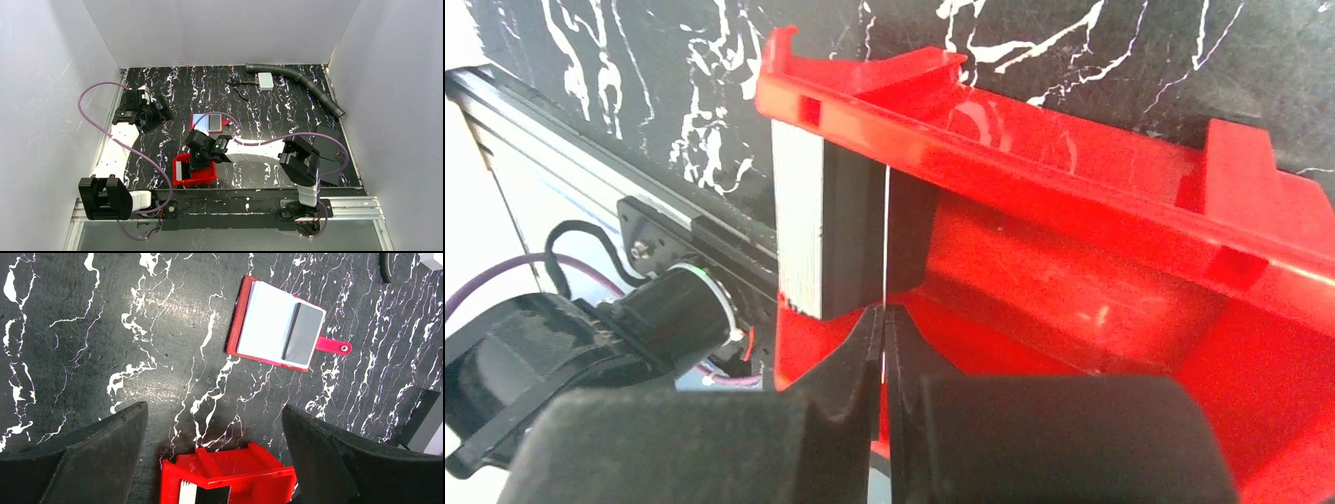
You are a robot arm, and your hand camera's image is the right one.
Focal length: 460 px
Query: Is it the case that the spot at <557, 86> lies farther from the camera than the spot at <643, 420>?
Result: yes
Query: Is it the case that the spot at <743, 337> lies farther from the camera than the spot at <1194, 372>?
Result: yes
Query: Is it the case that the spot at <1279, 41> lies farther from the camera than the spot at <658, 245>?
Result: no
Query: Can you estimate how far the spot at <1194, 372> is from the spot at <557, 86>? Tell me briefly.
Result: Around 40.0 centimeters.
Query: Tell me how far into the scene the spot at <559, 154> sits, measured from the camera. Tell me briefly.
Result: Maybe 36.0 centimeters.
